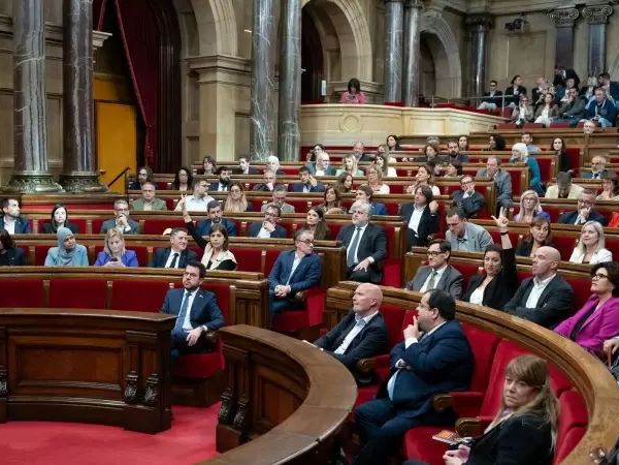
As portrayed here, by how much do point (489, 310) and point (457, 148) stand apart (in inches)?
256

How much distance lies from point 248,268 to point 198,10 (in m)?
7.33

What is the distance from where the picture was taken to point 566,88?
13.7 meters

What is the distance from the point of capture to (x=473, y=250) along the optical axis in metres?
5.61

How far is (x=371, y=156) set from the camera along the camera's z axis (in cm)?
1074

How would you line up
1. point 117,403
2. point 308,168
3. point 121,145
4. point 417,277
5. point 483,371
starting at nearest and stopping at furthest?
point 483,371 → point 117,403 → point 417,277 → point 308,168 → point 121,145

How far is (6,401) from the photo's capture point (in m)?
4.04

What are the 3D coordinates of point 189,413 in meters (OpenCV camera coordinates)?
(-0.65, 0.98, 4.32)

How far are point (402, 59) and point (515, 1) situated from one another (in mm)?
4357

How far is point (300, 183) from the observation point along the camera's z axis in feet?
29.2

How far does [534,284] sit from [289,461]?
8.14ft

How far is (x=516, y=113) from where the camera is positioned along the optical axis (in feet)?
47.4

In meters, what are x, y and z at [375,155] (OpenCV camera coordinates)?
(0.85, -0.99, 10.46)

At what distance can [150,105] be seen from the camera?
12.4m

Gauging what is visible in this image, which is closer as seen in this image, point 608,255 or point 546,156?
point 608,255

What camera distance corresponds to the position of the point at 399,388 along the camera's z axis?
3251 mm

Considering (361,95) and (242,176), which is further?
(361,95)

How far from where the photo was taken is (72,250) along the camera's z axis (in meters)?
5.60

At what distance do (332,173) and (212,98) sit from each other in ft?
10.5

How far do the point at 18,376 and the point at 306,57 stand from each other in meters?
12.8

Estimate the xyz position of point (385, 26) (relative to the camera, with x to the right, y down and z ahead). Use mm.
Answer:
(1466, -3986, 15657)

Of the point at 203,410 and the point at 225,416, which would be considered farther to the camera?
the point at 203,410

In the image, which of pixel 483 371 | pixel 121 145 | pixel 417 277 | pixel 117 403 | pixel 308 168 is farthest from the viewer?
pixel 121 145
